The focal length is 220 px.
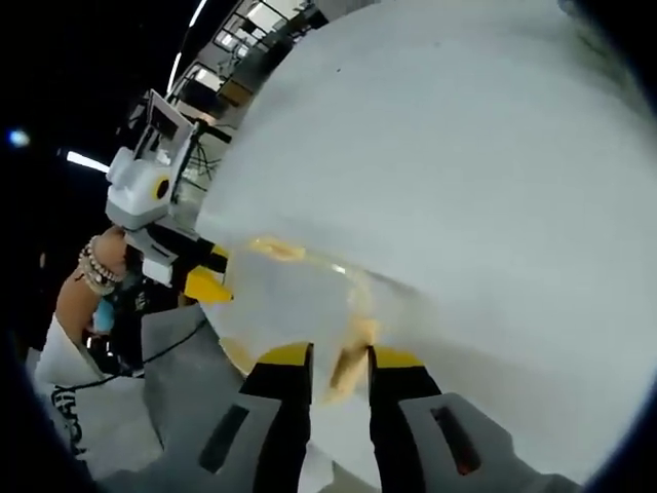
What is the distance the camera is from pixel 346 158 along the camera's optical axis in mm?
251

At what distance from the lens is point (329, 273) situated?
22.6 centimetres

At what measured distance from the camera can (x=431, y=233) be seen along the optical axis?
0.556ft

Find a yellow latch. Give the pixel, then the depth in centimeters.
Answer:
[350,365], 11.9 centimeters

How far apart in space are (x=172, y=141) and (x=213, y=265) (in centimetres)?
86.1

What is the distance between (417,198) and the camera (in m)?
0.184

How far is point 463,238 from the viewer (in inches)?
5.99

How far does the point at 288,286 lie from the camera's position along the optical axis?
25.9 cm

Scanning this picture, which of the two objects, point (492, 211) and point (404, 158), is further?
point (404, 158)

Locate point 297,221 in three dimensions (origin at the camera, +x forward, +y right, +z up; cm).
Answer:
(27.9, -5.2, 3.8)

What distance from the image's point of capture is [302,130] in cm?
33.6

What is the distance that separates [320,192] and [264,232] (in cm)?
11.8

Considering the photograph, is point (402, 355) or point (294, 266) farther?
point (294, 266)

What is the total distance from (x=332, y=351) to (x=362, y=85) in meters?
0.373

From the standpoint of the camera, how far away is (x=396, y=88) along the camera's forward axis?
229 millimetres

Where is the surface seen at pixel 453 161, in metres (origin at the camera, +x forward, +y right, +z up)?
(0.168, 0.107, 0.082)

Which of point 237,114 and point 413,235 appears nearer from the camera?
point 413,235

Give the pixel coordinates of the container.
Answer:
(293, 303)

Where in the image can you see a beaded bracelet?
[90, 268]

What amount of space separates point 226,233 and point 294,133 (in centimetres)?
25.0
